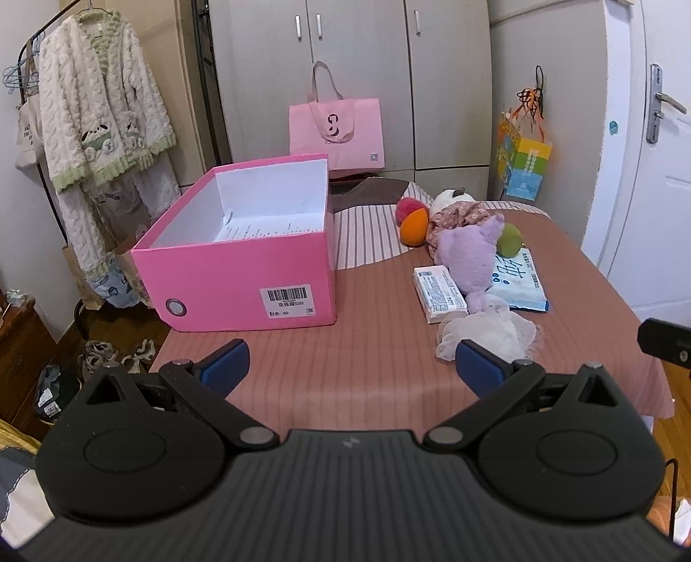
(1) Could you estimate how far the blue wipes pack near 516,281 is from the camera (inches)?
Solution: 13.2
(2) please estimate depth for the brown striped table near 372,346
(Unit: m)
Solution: 0.301
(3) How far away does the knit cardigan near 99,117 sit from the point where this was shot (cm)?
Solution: 71.0
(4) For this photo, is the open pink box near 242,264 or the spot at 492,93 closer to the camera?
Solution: open pink box near 242,264
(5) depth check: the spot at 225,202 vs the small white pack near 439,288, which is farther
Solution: spot at 225,202
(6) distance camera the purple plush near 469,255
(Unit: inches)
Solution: 12.6
